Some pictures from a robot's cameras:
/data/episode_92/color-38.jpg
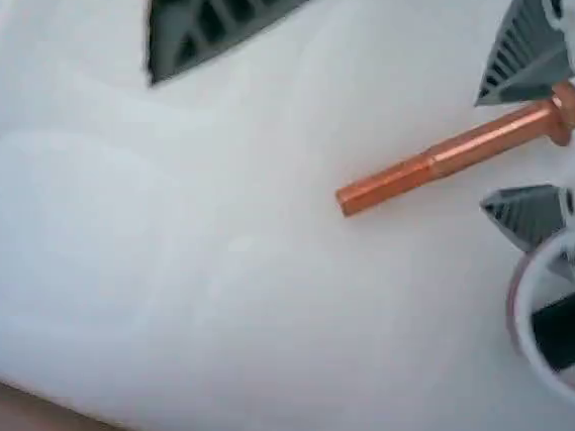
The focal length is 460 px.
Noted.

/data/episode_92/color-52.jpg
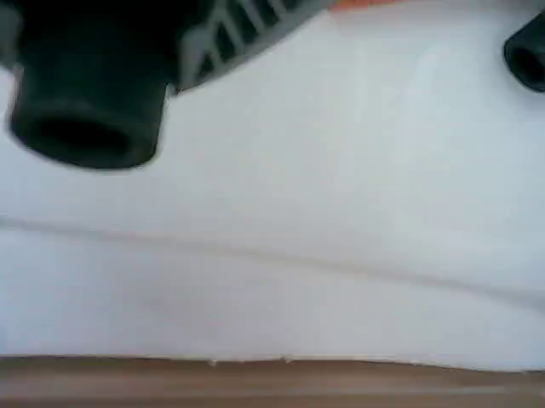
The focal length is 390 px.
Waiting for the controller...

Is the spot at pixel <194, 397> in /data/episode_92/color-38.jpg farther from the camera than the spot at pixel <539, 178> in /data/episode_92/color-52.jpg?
Yes

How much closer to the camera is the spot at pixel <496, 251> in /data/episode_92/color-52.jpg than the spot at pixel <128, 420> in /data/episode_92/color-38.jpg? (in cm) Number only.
8.6

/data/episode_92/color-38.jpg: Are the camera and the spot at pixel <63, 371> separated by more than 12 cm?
Yes

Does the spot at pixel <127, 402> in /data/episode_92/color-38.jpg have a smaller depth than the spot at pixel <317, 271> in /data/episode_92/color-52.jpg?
No

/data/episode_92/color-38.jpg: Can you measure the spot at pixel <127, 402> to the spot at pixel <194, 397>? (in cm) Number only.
3.9

